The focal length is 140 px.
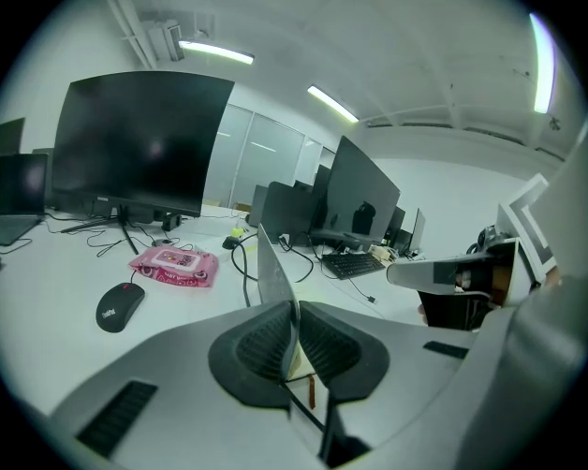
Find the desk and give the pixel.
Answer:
(51, 275)

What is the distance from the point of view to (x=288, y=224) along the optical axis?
0.602 meters

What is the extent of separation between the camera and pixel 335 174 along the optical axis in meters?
0.458

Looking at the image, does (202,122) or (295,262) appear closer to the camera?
(202,122)

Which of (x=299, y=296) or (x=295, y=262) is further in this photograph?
(x=295, y=262)

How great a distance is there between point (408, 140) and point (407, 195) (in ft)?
4.854

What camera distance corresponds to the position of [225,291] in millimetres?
268

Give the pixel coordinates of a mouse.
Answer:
[120, 305]

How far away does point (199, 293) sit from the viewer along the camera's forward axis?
237 mm

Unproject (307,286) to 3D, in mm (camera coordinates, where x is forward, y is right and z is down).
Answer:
(381, 37, 142)

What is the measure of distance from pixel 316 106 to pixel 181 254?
422.5cm

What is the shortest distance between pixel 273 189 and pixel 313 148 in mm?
3388

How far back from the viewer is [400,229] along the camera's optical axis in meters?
1.219

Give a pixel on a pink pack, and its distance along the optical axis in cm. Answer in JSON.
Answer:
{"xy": [176, 266], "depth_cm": 23.8}

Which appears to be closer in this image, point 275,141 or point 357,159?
point 357,159

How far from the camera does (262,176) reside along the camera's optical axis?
291.5 cm

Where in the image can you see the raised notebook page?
(273,271)

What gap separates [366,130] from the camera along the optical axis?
3.608 m

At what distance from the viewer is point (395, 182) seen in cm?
282.7

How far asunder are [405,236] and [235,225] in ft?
5.254

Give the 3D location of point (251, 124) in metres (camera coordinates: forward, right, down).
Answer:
(2.417, -0.876, -2.255)
